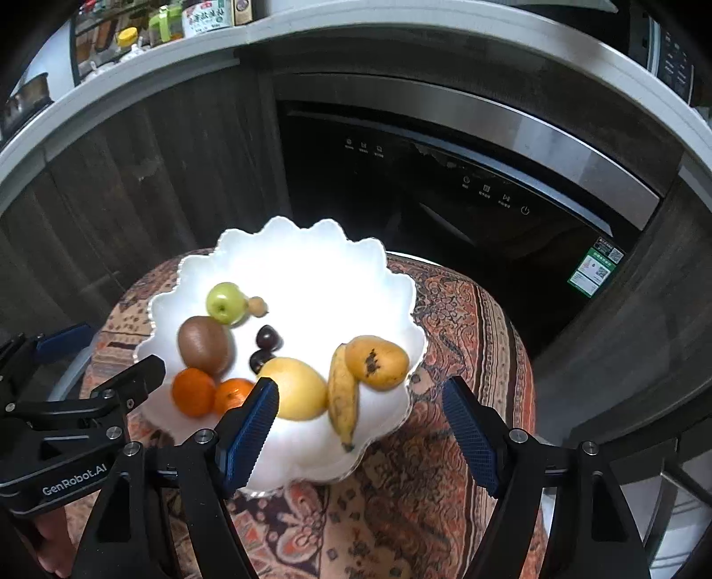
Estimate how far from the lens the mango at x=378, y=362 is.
19.3cm
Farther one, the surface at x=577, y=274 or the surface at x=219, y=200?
the surface at x=219, y=200
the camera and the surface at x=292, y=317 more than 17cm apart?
yes
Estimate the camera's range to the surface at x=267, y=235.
30.4cm
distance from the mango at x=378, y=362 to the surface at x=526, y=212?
25.6cm
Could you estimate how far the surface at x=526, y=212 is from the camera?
27.4cm
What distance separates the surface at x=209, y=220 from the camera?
46.1cm
